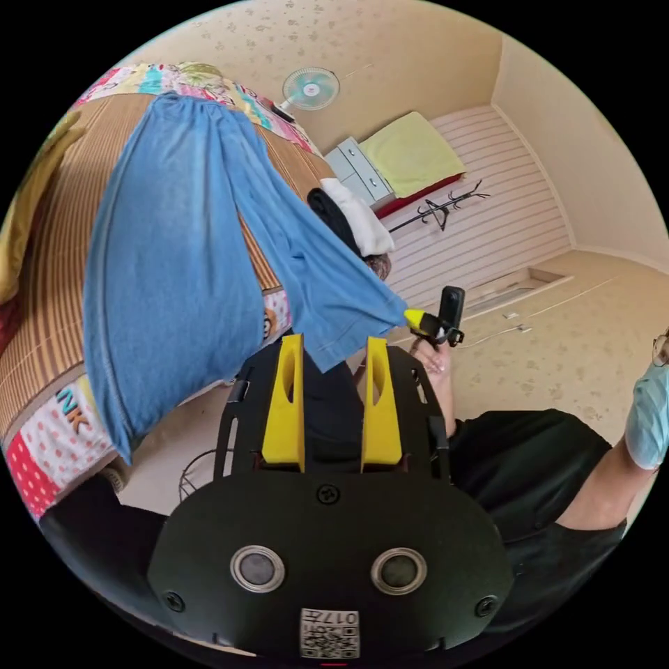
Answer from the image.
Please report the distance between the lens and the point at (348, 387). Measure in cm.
About 46.6 cm.
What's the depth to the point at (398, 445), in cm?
About 6.5 cm.
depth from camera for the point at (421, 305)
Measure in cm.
About 264.2 cm.
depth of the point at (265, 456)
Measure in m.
About 0.060 m.
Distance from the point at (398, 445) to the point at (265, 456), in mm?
About 49 mm.
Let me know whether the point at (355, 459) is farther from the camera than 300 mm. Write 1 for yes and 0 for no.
1
